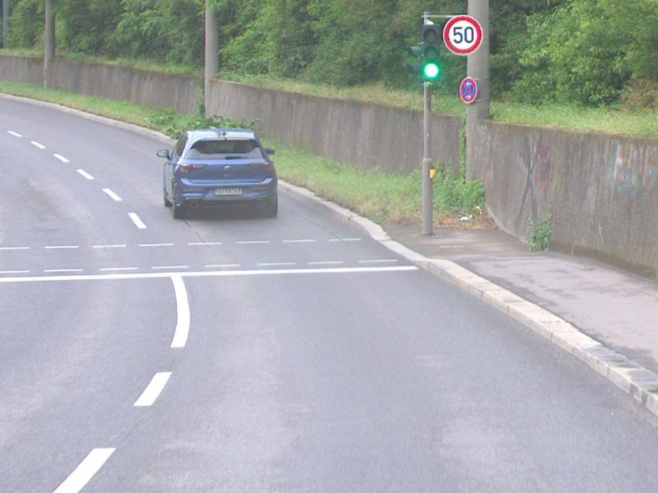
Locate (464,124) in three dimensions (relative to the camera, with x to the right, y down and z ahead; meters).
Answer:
(2.35, -2.10, 45.97)

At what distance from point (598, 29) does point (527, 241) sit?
539cm

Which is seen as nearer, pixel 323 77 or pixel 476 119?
pixel 476 119

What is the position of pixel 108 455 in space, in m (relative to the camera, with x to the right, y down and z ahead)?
(-1.20, 1.13, 14.62)

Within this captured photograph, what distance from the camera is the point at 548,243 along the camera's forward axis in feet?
117

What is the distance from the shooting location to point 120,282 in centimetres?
3201

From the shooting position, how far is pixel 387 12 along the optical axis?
5416 centimetres

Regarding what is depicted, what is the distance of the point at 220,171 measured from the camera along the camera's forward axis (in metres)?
43.5

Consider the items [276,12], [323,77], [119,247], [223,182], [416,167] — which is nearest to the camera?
[119,247]

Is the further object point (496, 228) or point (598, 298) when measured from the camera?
point (496, 228)

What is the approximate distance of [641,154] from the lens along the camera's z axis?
32154 millimetres

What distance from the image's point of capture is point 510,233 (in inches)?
1523

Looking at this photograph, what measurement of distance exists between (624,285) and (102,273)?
808 centimetres

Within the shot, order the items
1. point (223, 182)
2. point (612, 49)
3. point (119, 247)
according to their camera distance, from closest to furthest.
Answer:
point (119, 247) → point (612, 49) → point (223, 182)

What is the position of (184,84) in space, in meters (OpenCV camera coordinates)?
(-4.34, -4.85, 80.01)

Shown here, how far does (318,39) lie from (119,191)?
58.7ft

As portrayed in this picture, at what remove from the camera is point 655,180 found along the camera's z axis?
102 ft

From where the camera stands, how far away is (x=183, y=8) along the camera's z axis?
248 ft

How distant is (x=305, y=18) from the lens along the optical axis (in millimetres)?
66209

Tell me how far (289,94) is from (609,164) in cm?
2958

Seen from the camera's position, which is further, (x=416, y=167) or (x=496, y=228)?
(x=416, y=167)

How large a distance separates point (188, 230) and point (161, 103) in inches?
1536

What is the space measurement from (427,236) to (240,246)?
2853 mm
